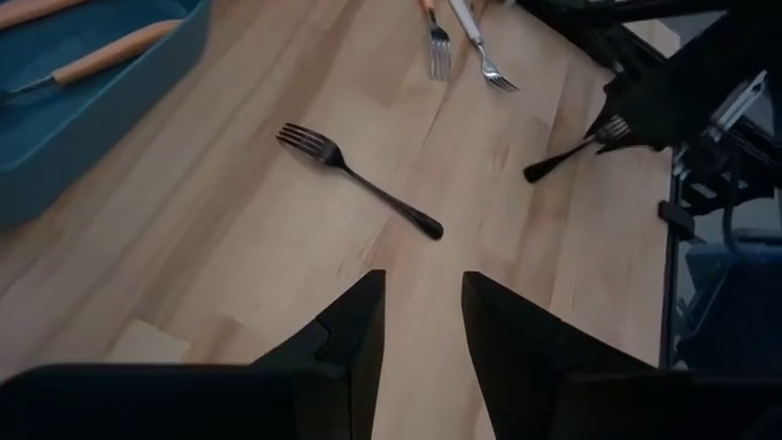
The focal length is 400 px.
Q1. What's the hand-relative offset to the blue bin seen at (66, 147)? Answer in a sentence.
A1. I'd say 20.9 cm to the left, 1.8 cm up and 14.2 cm forward.

Q2. What's the hand-relative offset to the black fork seen at (306, 139)? Answer in a sentence.
A2. I'd say 8.8 cm to the left, 0.6 cm up and 25.6 cm forward.

